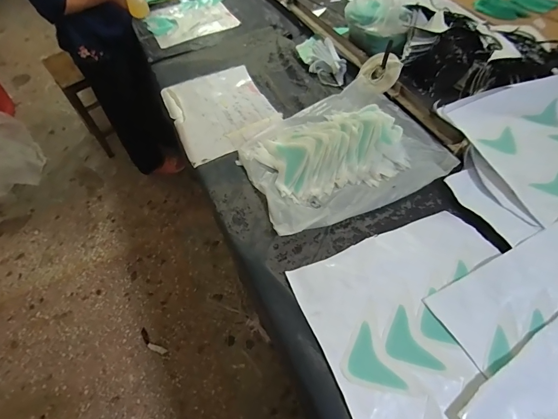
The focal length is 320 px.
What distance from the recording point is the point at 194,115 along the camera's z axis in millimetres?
974

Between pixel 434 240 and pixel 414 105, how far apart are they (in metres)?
0.398

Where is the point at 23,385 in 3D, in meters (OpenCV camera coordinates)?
(-1.034, 0.710, 1.250)

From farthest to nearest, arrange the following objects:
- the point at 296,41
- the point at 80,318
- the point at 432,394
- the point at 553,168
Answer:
the point at 80,318 → the point at 296,41 → the point at 553,168 → the point at 432,394

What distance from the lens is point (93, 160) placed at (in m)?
1.936

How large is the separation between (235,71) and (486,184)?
2.750 feet

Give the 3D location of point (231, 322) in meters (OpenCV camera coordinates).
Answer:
(-0.210, 0.490, 1.384)

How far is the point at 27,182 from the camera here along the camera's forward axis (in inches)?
71.37

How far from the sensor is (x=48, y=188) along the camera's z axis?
184.6 centimetres

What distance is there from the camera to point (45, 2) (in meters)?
1.074

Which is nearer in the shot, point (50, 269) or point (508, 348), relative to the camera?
point (508, 348)

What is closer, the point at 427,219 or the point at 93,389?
the point at 427,219

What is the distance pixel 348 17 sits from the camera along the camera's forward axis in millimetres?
1082

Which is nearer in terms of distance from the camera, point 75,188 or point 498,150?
point 498,150

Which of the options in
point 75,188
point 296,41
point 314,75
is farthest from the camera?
point 75,188

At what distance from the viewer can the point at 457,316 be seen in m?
0.629

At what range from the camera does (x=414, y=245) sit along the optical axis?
702mm

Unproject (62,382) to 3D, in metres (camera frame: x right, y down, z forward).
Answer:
(-0.872, 0.695, 1.253)

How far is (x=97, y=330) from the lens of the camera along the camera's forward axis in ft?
4.514

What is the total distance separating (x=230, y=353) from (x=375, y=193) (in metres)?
0.934

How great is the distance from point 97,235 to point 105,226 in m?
0.062

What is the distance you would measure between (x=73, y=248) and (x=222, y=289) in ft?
2.736

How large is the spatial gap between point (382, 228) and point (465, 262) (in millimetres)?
175
